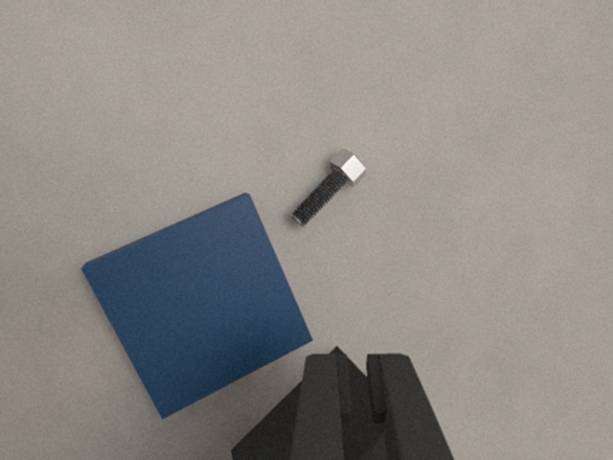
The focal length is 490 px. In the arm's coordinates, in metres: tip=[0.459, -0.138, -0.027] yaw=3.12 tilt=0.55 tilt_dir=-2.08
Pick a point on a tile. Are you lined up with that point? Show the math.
Tile: pixel (199, 303)
Going straight down, the gripper lands at: (296, 298)
Error right in the picture ≈ -0.030 m
Error up in the picture ≈ 0.002 m
Picture right, in the arm's axes = (cos(yaw), sin(yaw)) = (cos(3.12), sin(3.12)) = (-1.000, 0.022)
Picture up, in the arm's axes = (-sin(yaw), cos(yaw)) = (-0.022, -1.000)
Move = error right × picture right + error up × picture up = -0.030 × (-1.000, 0.022) + 0.002 × (-0.022, -1.000) = (0.030, -0.003) m
New position = tip + move = (0.459, -0.138) + (0.030, -0.003) = (0.489, -0.141) m
Distance to move = √(0.030² + (-0.003)²) = 0.030 m
Lined up (within 0.02 m)? 0.030 ≥ 0.02, so no
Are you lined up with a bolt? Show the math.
Bolt: pixel (329, 185)
Going straight down, the gripper lands at: (296, 298)
Error right in the picture ≈ 0.008 m
Error up in the picture ≈ 0.034 m
Picture right, in the arm's axes = (cos(yaw), sin(yaw)) = (cos(3.12), sin(3.12)) = (-1.000, 0.022)
Picture up, in the arm's axes = (-sin(yaw), cos(yaw)) = (-0.022, -1.000)
Move = error right × picture right + error up × picture up = 0.008 × (-1.000, 0.022) + 0.034 × (-0.022, -1.000) = (-0.009, -0.034) m
New position = tip + move = (0.459, -0.138) + (-0.009, -0.034) = (0.450, -0.172) m
Distance to move = √((-0.009)² + (-0.034)²) = 0.035 m
Lined up (within 0.02 m)? 0.035 ≥ 0.02, so no
